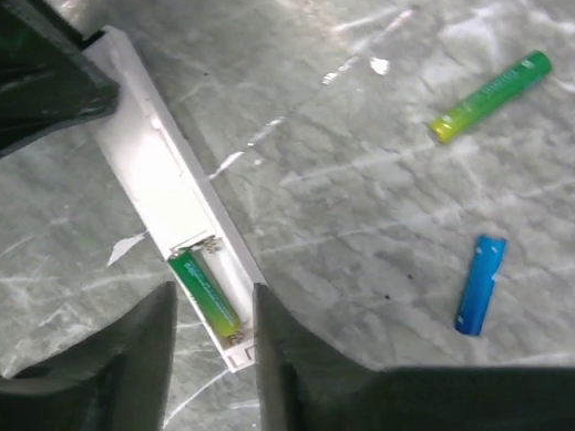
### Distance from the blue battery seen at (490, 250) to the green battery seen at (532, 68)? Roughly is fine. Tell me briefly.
Straight line: 3 inches.

